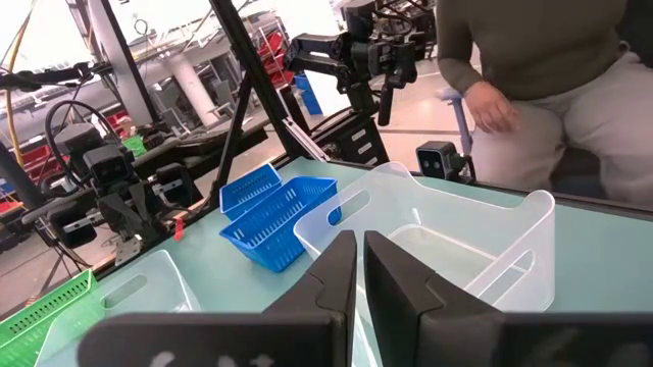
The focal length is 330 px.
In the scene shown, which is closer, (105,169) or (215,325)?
(215,325)

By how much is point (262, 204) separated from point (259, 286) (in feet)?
0.399

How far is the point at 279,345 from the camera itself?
0.035m

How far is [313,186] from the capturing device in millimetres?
493

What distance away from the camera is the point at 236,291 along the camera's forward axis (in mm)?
429

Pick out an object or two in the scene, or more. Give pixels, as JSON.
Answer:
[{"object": "clear basket", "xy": [448, 245]}]

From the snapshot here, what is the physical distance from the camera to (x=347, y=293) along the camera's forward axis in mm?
65

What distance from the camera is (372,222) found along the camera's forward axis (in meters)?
0.391

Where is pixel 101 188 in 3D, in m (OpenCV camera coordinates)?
(-0.323, 0.002, 0.464)

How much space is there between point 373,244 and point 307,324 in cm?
6.0

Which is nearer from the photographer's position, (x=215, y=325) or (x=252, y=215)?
(x=215, y=325)

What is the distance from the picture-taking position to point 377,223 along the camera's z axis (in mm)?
392

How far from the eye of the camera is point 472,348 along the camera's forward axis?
4.1 cm

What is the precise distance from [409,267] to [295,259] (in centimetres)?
37.1

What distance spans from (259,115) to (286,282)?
0.505 m

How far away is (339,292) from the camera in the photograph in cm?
6.5

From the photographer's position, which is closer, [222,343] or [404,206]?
[222,343]

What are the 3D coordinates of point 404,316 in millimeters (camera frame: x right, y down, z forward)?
(15, 25, 65)
